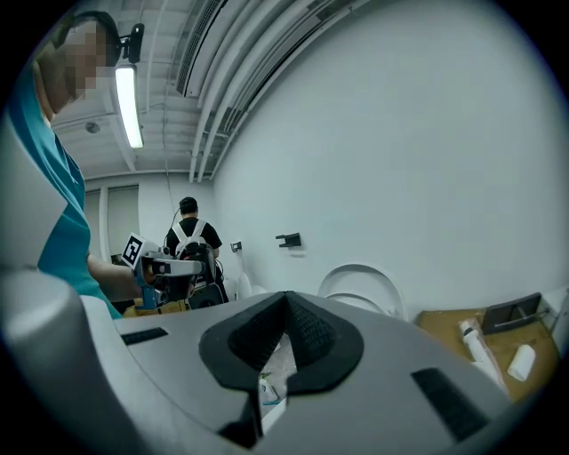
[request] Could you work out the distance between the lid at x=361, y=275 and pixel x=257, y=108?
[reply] 171.6 cm
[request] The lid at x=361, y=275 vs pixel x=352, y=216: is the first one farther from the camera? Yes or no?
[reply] No
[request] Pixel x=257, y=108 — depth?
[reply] 115.9 cm
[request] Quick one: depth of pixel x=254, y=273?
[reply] 158.7 cm
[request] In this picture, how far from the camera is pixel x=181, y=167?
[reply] 210.4 cm
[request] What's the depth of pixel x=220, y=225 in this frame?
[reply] 237.4 cm
